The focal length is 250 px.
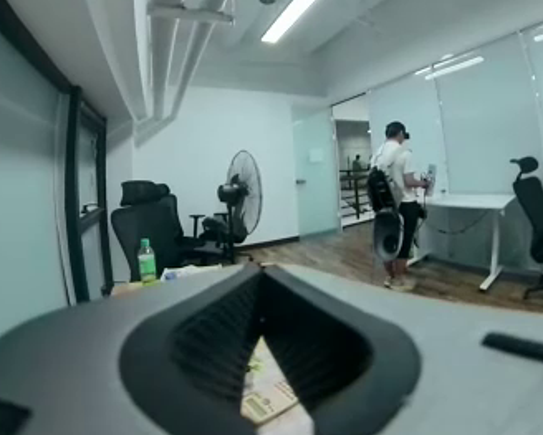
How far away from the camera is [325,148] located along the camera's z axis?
4196mm

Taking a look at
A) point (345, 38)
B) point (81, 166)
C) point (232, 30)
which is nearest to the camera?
point (81, 166)

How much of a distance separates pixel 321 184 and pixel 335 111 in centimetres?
141.2

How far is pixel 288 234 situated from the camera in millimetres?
4148

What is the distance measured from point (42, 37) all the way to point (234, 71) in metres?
3.196

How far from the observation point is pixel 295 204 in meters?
4.108

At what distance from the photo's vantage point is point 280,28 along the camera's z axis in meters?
2.161

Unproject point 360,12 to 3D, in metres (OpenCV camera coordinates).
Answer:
(1.286, -2.746, 2.554)

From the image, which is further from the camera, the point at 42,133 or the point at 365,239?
the point at 365,239

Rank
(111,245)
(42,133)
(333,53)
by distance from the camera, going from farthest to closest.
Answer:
1. (333,53)
2. (111,245)
3. (42,133)

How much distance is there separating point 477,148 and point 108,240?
378.5 cm

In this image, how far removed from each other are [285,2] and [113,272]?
3648 mm

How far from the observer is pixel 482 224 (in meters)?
2.230

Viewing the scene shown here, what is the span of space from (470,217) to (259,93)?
131.29 inches

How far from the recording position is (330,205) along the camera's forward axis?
4.375m

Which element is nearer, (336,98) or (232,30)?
(232,30)

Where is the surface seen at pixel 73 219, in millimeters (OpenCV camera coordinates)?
(-1146, 77, 1266)

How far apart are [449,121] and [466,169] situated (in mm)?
569

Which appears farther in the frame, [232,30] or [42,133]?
[232,30]

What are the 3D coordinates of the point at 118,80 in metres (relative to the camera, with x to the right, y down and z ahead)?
(-0.916, -0.753, 1.162)

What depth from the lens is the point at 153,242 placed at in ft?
5.577

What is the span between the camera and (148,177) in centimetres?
307.4

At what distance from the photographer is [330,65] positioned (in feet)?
12.428
